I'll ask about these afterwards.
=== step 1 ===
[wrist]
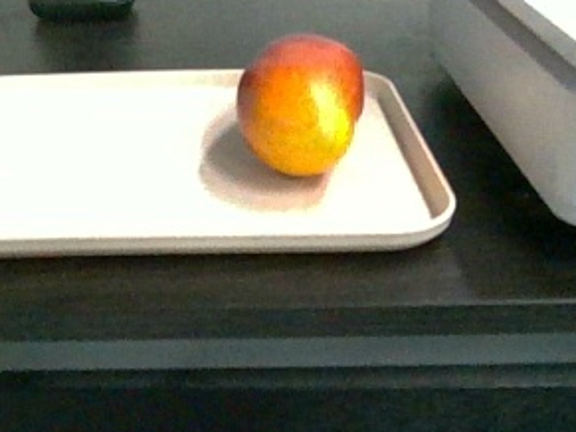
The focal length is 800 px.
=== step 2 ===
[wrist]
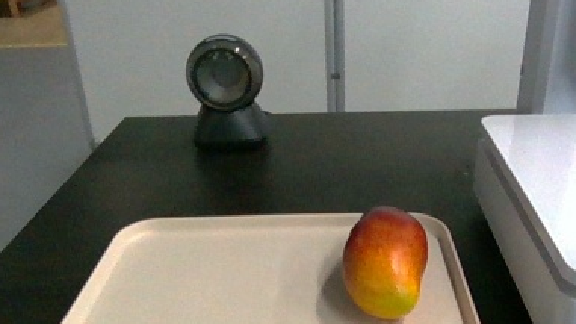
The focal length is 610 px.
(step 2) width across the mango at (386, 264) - 5.9cm
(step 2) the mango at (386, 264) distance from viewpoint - 42.8cm
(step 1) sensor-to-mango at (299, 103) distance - 37.6cm
